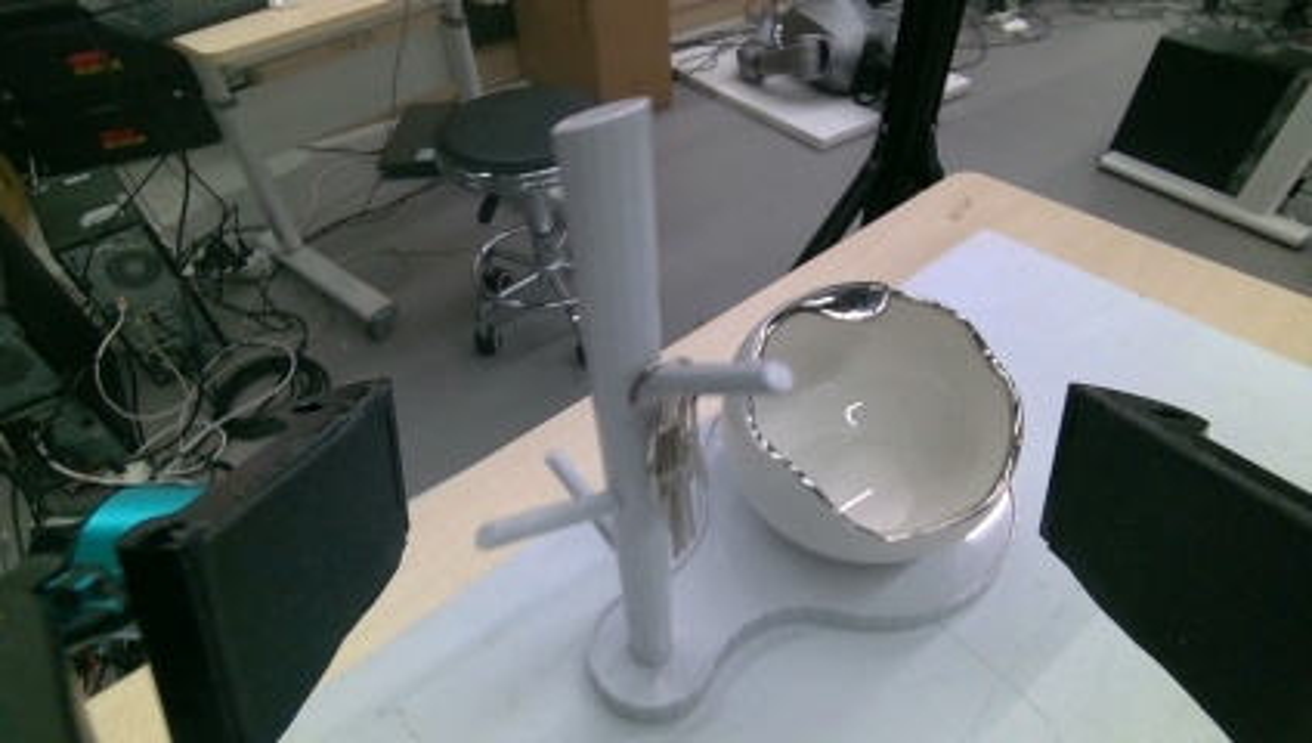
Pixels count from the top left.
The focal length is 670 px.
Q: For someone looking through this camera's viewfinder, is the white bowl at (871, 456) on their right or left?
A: right
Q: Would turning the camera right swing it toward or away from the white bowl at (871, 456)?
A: toward
